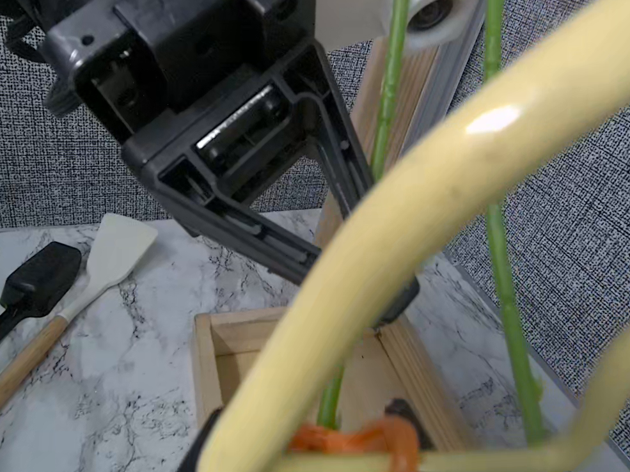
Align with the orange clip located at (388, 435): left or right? right
